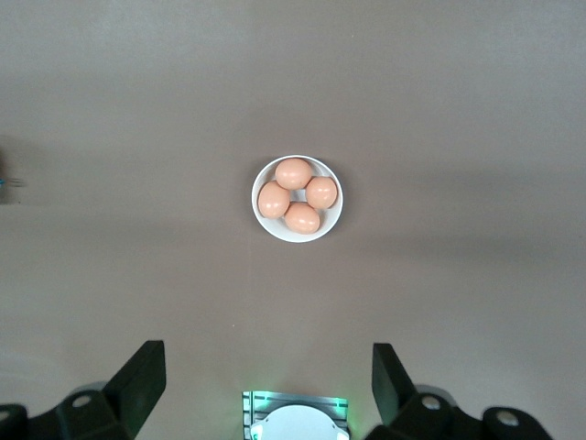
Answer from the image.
Which horizontal and vertical shift centers the end effector on the brown egg at 302,219 (cm)? Count left and down as positive. (-2.3, -2.7)
In the robot's wrist image, does the tool tip move up or down to aim at the bowl at 276,226? up
